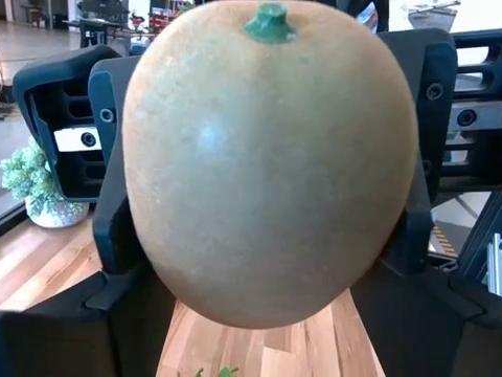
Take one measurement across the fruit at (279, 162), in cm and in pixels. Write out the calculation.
True size ≈ 5.8 cm
Endpoints: (125, 168), (418, 158)
Size in the image = √((418 - 125)² + (168 - 158)²) = 293 px
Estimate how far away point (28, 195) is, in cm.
49.0
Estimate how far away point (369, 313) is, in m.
0.089
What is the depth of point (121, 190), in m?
0.074
